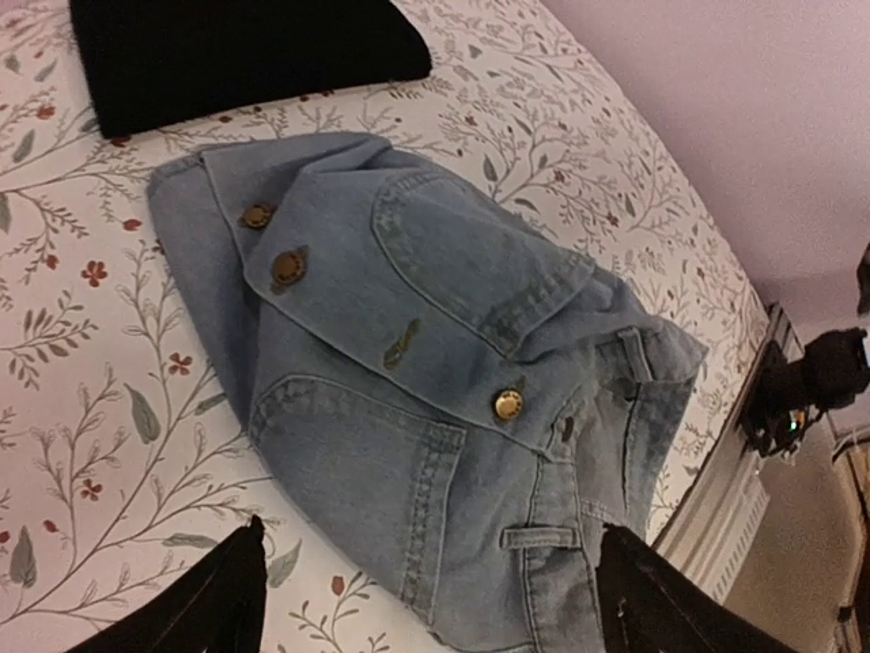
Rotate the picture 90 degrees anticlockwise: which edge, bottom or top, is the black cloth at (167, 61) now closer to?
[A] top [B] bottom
[B] bottom
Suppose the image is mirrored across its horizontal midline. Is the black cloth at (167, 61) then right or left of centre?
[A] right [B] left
[B] left
